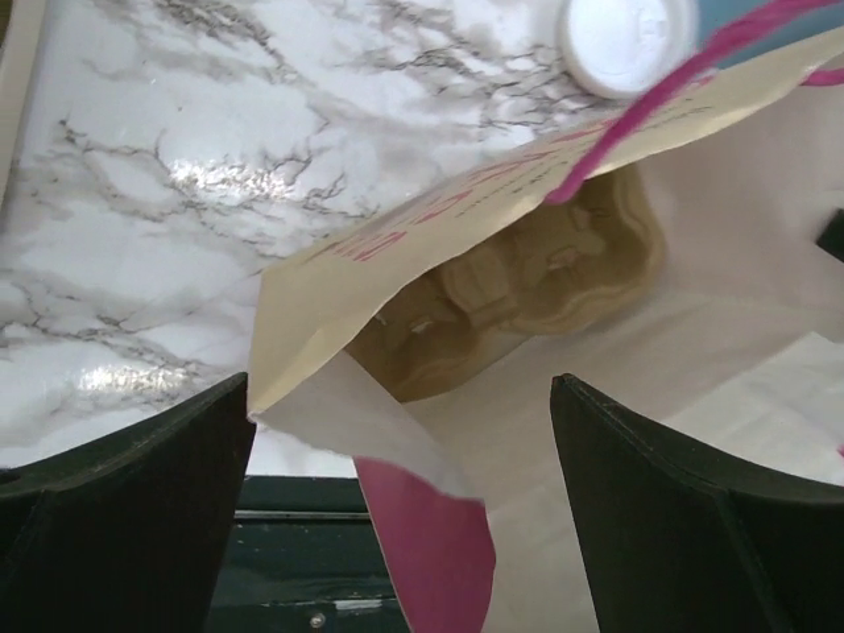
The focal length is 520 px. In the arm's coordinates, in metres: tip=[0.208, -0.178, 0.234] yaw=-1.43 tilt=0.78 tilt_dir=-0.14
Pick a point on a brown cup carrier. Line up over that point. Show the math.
Brown cup carrier: at (570, 264)
Going straight down, the gripper lands at: (334, 309)
Error right in the picture ≈ 0.142 m
Error up in the picture ≈ 0.031 m
Picture right, in the arm's axes = (cos(yaw), sin(yaw)) = (cos(-1.43), sin(-1.43)) = (0.140, -0.990)
Picture up, in the arm's axes = (-sin(yaw), cos(yaw)) = (0.990, 0.140)
Move = error right × picture right + error up × picture up = 0.142 × (0.140, -0.990) + 0.031 × (0.990, 0.140) = (0.051, -0.136) m
Target = tip + move = (0.208, -0.178) + (0.051, -0.136) = (0.259, -0.314) m
Distance to move = √(0.051² + (-0.136)²) = 0.145 m
Lined up to begin with (within 0.02 m)? 0.145 ≥ 0.02, so no
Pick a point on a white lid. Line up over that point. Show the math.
White lid: at (623, 45)
Going straight down, the gripper lands at: (334, 309)
Error right in the picture ≈ 0.206 m
Error up in the picture ≈ 0.186 m
Picture right, in the arm's axes = (cos(yaw), sin(yaw)) = (cos(-1.43), sin(-1.43)) = (0.140, -0.990)
Picture up, in the arm's axes = (-sin(yaw), cos(yaw)) = (0.990, 0.140)
Move = error right × picture right + error up × picture up = 0.206 × (0.140, -0.990) + 0.186 × (0.990, 0.140) = (0.213, -0.178) m
Target = tip + move = (0.208, -0.178) + (0.213, -0.178) = (0.421, -0.356) m
Distance to move = √(0.213² + (-0.178)²) = 0.278 m
Lined up to begin with (within 0.02 m)? 0.278 ≥ 0.02, so no
